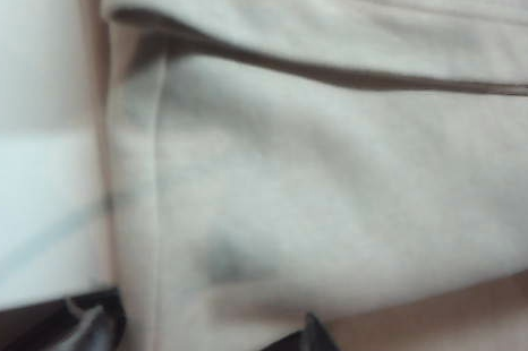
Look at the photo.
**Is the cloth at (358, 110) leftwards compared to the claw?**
No

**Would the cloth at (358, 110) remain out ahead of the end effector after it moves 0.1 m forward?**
No

